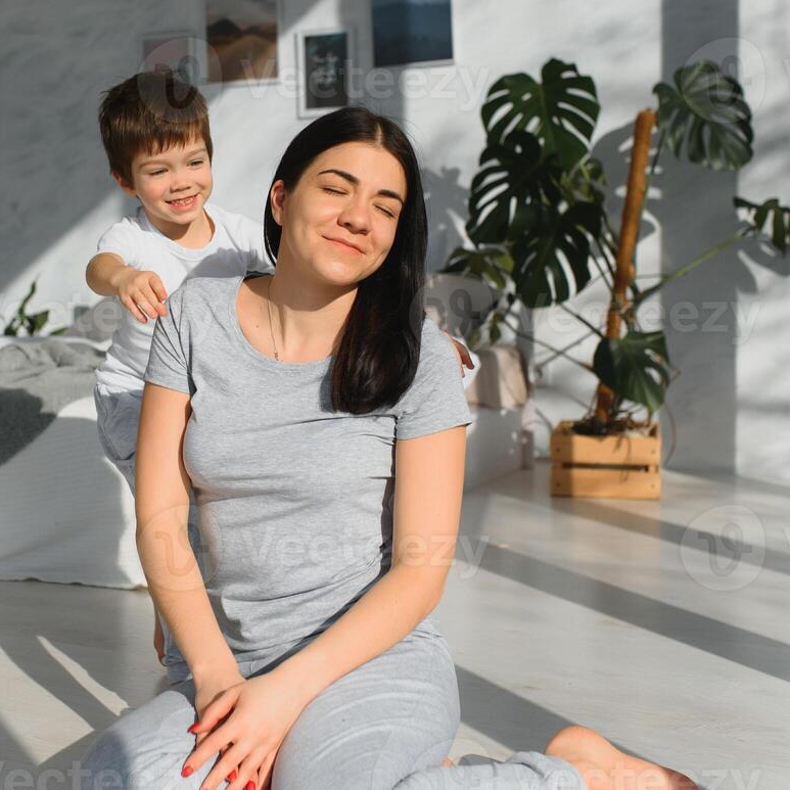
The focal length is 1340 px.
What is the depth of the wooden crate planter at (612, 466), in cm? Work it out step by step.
Edges: (550, 459), (661, 459)
Actual span ≈ 35.6 cm
Span in the image = 661 - 550 = 111 px
Distance from the camera = focal length × actual span / span in the image = 1340 × 35.6 / 111 = 429.8 cm
